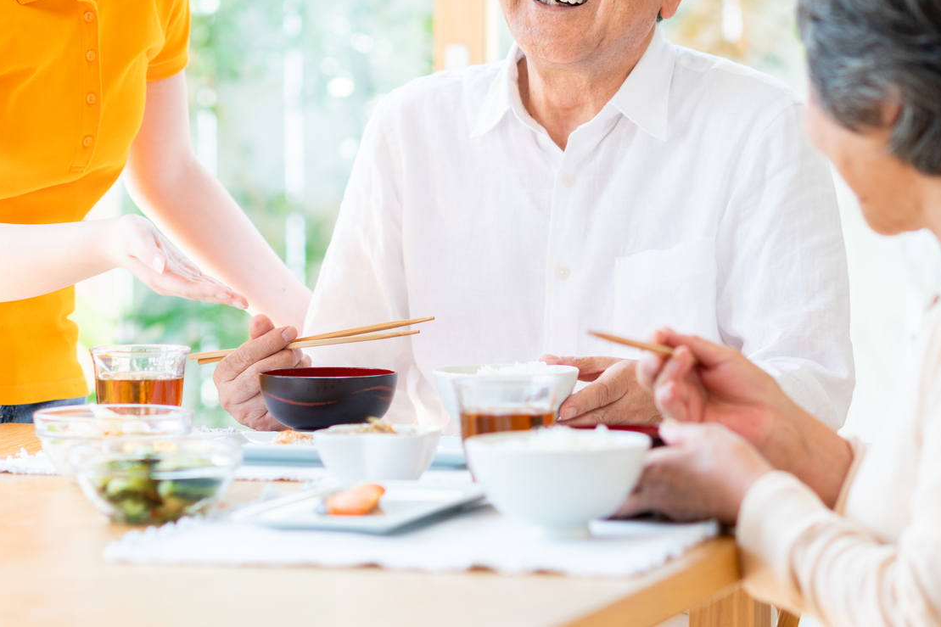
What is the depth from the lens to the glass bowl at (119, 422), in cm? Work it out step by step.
Opposite edges: (35, 433), (190, 425)
Physical span across the line of sight: about 11.4 cm
Span in the image = sqrt((190 - 35)^2 + (433 - 425)^2) = 155 px
Focal length: about 4000 px
Distance = focal length * physical span / span in the image = 4000 * 11.4 / 155 = 294.2 cm
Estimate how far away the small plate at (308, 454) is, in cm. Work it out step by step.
Opposite edges: (243, 448), (463, 451)
Physical span across the line of sight: about 16.8 cm
Span in the image = sqrt((463 - 243)^2 + (451 - 448)^2) = 220 px
Distance = focal length * physical span / span in the image = 4000 * 16.8 / 220 = 305.5 cm
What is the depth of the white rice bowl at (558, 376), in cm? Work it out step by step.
Opposite edges: (435, 387), (578, 381)
Physical span across the line of sight: about 11.7 cm
Span in the image = sqrt((578 - 435)^2 + (387 - 381)^2) = 143 px
Distance = focal length * physical span / span in the image = 4000 * 11.7 / 143 = 327.3 cm
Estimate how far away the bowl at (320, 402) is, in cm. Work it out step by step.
Opposite edges: (260, 389), (395, 389)
Physical span across the line of sight: about 10.8 cm
Span in the image = 395 - 260 = 135 px
Distance = focal length * physical span / span in the image = 4000 * 10.8 / 135 = 320.0 cm
